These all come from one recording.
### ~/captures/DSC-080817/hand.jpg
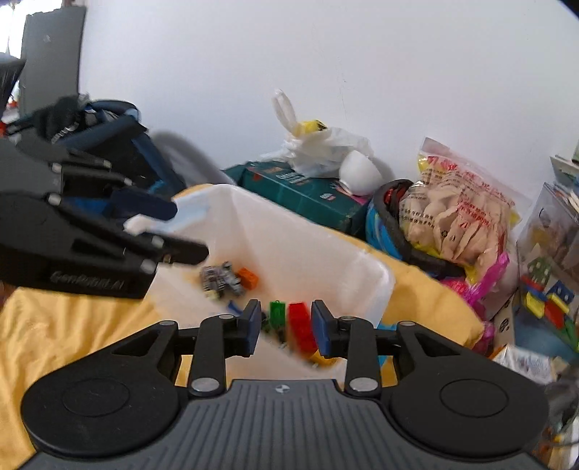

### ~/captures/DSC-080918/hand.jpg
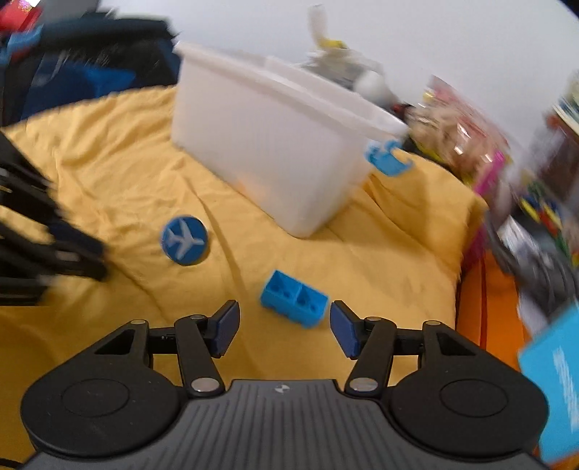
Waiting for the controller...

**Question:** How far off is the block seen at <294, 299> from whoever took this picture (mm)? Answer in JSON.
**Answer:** {"estimate_mm": 202}

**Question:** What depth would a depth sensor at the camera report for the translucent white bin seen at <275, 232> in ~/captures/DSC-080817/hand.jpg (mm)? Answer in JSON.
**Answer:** {"estimate_mm": 365}

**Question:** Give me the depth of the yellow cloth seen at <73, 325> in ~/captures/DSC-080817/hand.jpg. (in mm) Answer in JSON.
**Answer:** {"estimate_mm": 267}

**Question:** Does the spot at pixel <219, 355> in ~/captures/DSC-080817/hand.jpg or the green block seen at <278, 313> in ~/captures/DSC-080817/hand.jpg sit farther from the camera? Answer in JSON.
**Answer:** {"estimate": "green block seen at <278, 313> in ~/captures/DSC-080817/hand.jpg"}

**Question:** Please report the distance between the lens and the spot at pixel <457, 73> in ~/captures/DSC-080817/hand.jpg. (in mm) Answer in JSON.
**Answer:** {"estimate_mm": 389}

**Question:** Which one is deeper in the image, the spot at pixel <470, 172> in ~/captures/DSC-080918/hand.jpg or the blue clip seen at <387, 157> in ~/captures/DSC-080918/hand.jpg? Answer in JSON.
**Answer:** {"estimate": "spot at pixel <470, 172> in ~/captures/DSC-080918/hand.jpg"}

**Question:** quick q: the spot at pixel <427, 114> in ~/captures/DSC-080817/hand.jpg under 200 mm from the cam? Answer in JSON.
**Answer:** {"estimate": false}

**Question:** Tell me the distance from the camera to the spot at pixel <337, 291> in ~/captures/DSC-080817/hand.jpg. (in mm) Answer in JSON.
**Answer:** {"estimate_mm": 344}

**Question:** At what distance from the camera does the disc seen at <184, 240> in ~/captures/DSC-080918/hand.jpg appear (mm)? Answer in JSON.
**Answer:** {"estimate_mm": 208}

